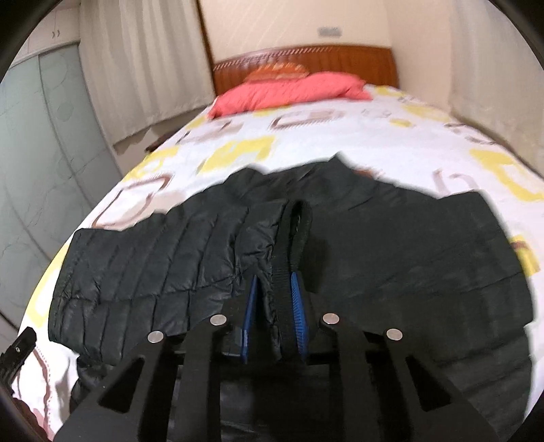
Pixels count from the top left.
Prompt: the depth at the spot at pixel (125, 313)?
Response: Approximately 165 mm

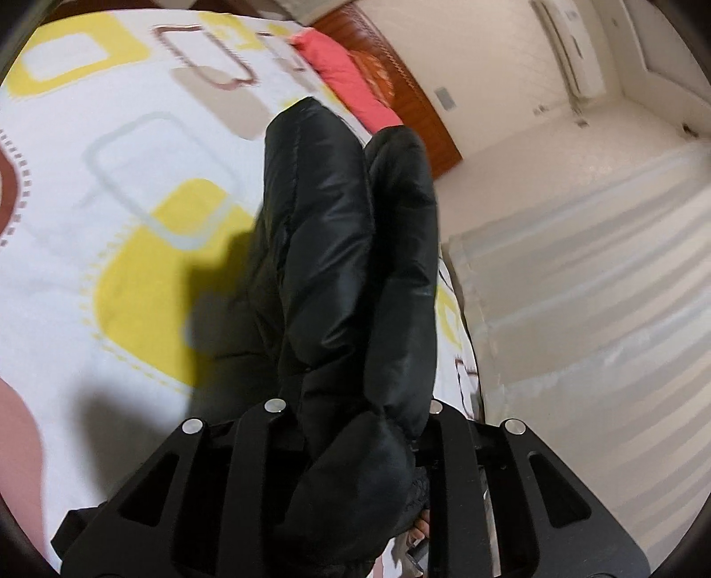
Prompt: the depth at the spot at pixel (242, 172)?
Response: Approximately 313 mm

